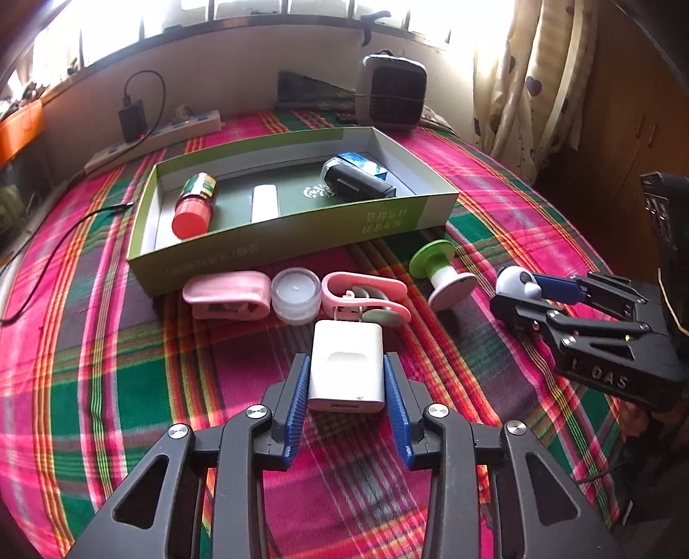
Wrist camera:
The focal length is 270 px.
Query: How long would a straight line from the power strip at (164,133) to the pink case at (228,294) be? [cm] Just the number.
Result: 37.5
Query: What's the depth to the power strip at (164,133)? [cm] Just the number.
Result: 28.8
Query: Which is closer: the red-capped bottle at (194,206), the spot at pixel (395,485)?
Result: spot at pixel (395,485)
Query: Depth to the heater at (392,96), please. [cm] Just the number.
Result: 32.1
Query: please estimate depth for the pink case at (228,294)
[cm] Just the number.
Result: 12.2
Query: Estimate how far from the lens the open green box at (280,244) is. [cm] Just the number.
Result: 15.6
Query: What is the distance between the camera and the white tube at (264,201)? [cm] Just the number.
Result: 19.0
Query: Which is nearer to us in this shot, the green-and-white spool at (439,270) or the white charger plug at (345,344)?
Result: white charger plug
